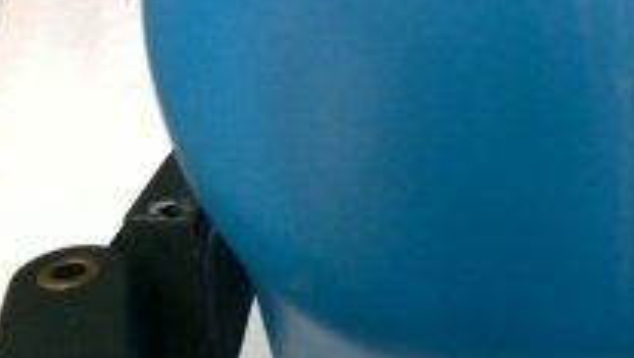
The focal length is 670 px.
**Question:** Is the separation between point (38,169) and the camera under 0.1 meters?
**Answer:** No

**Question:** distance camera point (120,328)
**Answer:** About 0.069 meters

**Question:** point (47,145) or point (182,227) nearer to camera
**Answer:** Point (182,227)

